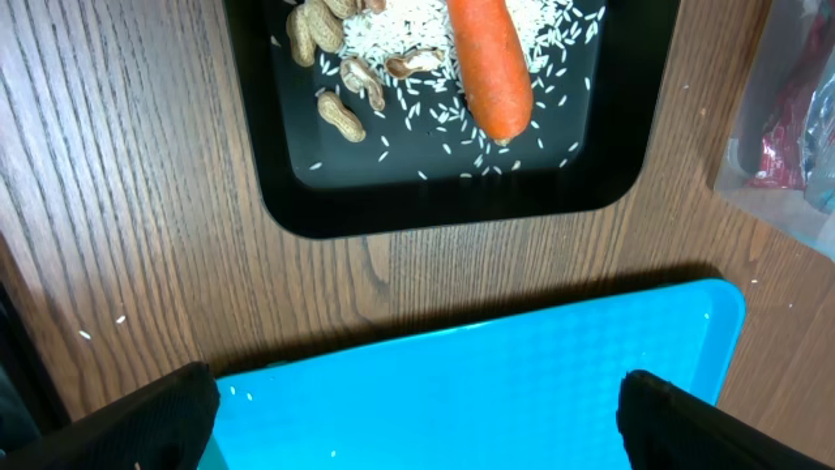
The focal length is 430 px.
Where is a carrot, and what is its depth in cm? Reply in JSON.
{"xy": [491, 56], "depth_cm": 18.6}
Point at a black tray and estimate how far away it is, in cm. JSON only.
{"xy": [360, 200], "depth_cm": 22.7}
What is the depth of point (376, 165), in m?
0.226
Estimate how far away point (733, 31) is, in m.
0.234
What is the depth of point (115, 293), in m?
0.233
